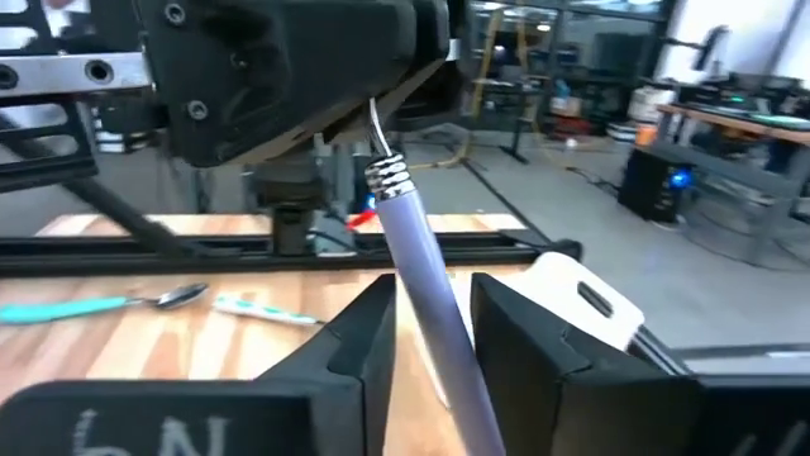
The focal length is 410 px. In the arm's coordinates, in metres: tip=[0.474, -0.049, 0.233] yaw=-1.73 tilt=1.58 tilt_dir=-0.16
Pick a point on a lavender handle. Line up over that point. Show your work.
Lavender handle: at (427, 290)
Going straight down, the gripper lands at: (444, 295)
Error right in the picture ≈ -0.006 m
Error up in the picture ≈ -0.006 m
Picture right, in the arm's axes = (cos(yaw), sin(yaw)) = (cos(-1.73), sin(-1.73)) = (-0.159, -0.987)
Picture up, in the arm's axes = (-sin(yaw), cos(yaw)) = (0.987, -0.159)
Move = error right × picture right + error up × picture up = -0.006 × (-0.159, -0.987) + (-0.006) × (0.987, -0.159) = (-0.005, 0.007) m
Goal = tip + move = (0.474, -0.049) + (-0.005, 0.007) = (0.469, -0.042) m
Length of the move = √((-0.005)² + 0.007²) = 0.009 m
Lined up already (within 0.02 m)? 0.009 < 0.02, so yes
